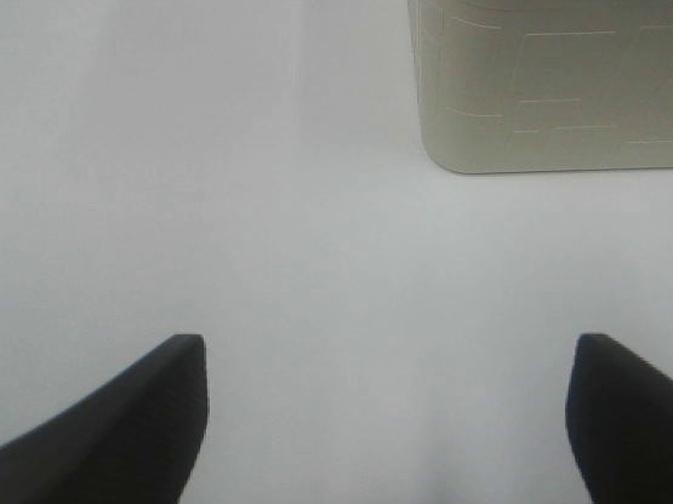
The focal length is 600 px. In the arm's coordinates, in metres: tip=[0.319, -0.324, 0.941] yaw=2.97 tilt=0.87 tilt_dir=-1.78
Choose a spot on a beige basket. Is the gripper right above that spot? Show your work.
Beige basket: at (569, 58)
Spot straight below the gripper: (358, 485)
Gap right in the picture ≈ 0.105 m
Gap up in the picture ≈ 0.197 m
Picture right, in the arm's axes = (cos(yaw), sin(yaw)) = (cos(2.97), sin(2.97)) = (-0.985, 0.171)
Picture up, in the arm's axes = (-sin(yaw), cos(yaw)) = (-0.171, -0.985)
Move = gap right × picture right + gap up × picture up = 0.105 × (-0.985, 0.171) + 0.197 × (-0.171, -0.985) = (-0.137, -0.176) m
New position = tip + move = (0.319, -0.324) + (-0.137, -0.176) = (0.182, -0.500) m
Distance to move = √((-0.137)² + (-0.176)²) = 0.223 m
Lined up (within 0.02 m)? 0.223 ≥ 0.02, so no
